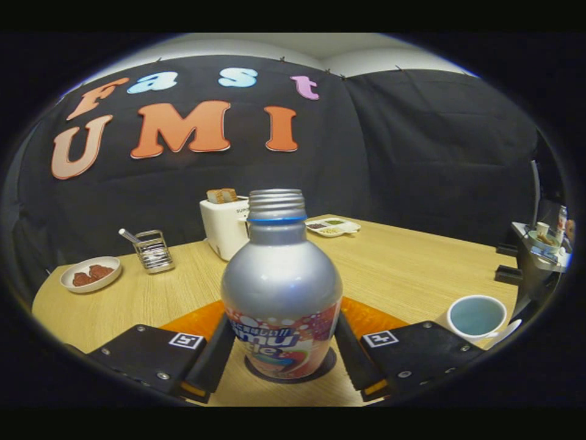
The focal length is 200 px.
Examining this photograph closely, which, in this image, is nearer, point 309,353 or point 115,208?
point 309,353

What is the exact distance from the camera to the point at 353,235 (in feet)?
1.690

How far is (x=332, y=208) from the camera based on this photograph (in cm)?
75.3

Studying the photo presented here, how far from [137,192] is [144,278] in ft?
1.048

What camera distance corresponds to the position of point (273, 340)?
0.083 m

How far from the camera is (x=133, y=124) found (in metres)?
0.391

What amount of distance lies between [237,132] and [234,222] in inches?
14.15

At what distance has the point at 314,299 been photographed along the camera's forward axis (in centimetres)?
8.3

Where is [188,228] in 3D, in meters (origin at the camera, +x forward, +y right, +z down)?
(0.537, -0.308, 0.028)

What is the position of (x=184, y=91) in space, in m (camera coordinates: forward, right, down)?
(0.438, -0.333, -0.483)

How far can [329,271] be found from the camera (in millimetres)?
95

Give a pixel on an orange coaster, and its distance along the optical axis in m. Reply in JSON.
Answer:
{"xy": [371, 317], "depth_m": 0.096}

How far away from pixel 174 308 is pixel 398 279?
36.0cm

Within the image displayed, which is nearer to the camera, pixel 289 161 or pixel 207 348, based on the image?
pixel 207 348

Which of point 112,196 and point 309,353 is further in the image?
point 112,196

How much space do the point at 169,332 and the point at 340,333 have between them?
93mm

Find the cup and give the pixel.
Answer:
(476, 316)

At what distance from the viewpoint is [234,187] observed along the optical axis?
572 mm

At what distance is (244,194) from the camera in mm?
586
